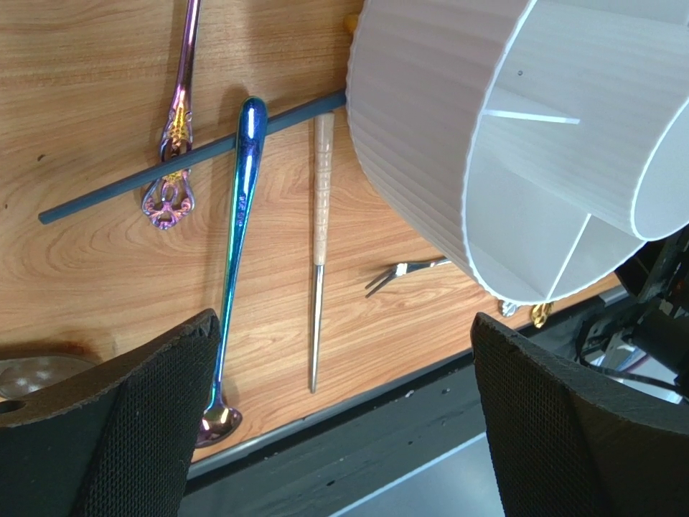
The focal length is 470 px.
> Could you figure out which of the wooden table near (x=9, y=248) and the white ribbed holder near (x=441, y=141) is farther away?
wooden table
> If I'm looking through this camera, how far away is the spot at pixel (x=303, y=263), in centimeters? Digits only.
24.7
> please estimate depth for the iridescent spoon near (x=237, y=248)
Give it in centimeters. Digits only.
20.7
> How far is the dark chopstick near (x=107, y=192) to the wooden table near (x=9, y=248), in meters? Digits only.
0.045
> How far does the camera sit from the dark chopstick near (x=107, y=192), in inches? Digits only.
6.6
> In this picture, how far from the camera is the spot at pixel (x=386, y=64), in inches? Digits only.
6.2
